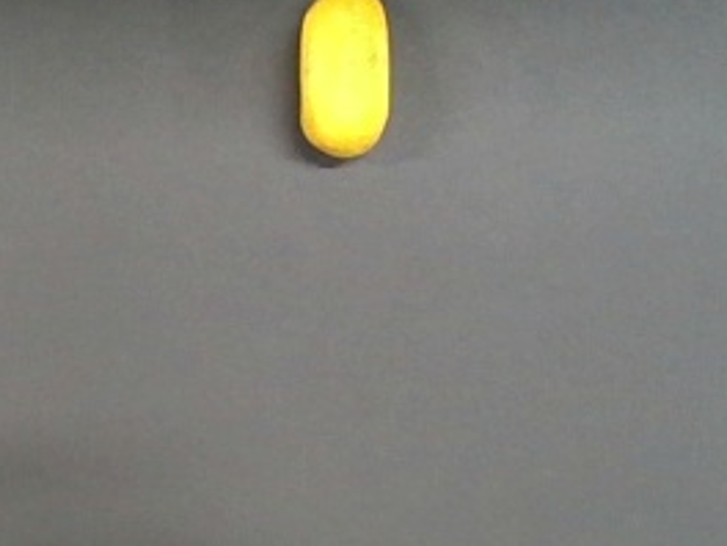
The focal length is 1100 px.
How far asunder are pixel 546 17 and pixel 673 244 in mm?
134

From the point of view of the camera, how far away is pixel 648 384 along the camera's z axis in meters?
0.61

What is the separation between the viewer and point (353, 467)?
1.958ft

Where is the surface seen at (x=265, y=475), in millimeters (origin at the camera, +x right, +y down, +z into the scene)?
(-53, 110, 590)

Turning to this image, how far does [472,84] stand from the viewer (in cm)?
57.9

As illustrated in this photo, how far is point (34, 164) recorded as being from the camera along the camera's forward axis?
0.55 metres

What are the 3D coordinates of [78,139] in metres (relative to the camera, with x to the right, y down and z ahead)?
(-0.147, -0.070, 0.556)

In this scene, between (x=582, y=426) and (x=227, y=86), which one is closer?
(x=227, y=86)

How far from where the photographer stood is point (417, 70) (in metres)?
0.57

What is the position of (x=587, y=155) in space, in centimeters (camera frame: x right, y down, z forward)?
(11.3, -6.0, 59.1)

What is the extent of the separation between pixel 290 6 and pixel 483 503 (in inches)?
11.16

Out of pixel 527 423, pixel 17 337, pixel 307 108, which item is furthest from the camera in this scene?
pixel 527 423

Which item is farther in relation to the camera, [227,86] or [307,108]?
[227,86]

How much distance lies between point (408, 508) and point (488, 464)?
49mm

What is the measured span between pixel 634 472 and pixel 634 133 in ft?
0.59

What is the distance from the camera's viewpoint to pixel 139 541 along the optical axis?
0.59 metres

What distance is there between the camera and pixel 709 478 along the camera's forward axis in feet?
2.05

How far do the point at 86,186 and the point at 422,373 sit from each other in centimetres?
20.4

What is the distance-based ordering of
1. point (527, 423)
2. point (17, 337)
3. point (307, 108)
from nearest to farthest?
point (307, 108) → point (17, 337) → point (527, 423)

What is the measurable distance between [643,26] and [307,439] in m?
0.27

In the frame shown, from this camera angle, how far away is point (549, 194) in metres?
0.59

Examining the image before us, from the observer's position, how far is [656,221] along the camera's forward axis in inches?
23.62
